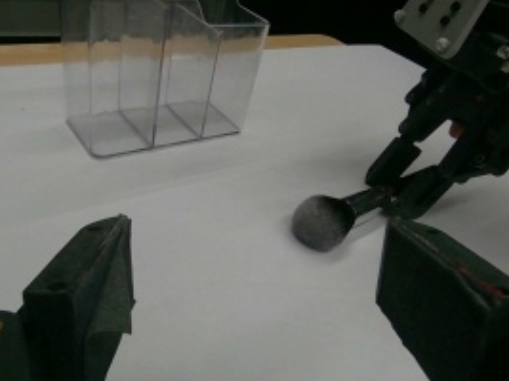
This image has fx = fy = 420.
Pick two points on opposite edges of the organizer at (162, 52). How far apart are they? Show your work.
True span ≈ 13.1 cm
Edge pixels: (65, 77), (254, 77)
Span in pixels = 254 − 65 = 189 px
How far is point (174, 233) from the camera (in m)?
0.236
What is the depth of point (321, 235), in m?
0.246
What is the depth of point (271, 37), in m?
0.626
